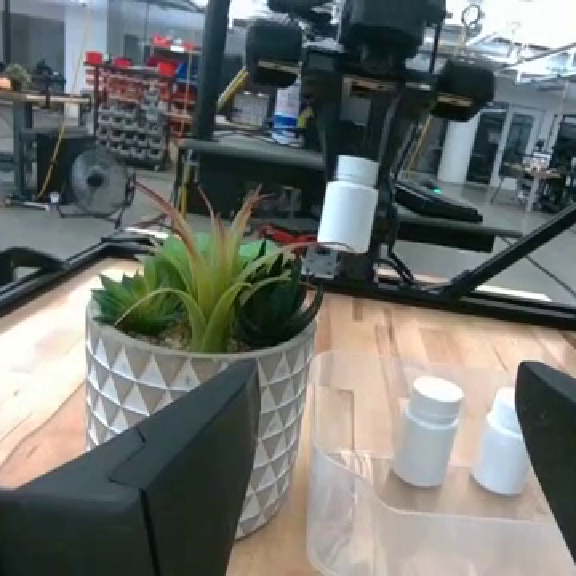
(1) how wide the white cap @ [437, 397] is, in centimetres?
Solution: 3.5
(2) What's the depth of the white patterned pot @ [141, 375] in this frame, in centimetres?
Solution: 26.0
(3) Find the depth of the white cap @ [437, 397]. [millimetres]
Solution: 367
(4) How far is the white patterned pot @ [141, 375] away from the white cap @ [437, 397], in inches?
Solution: 8.0
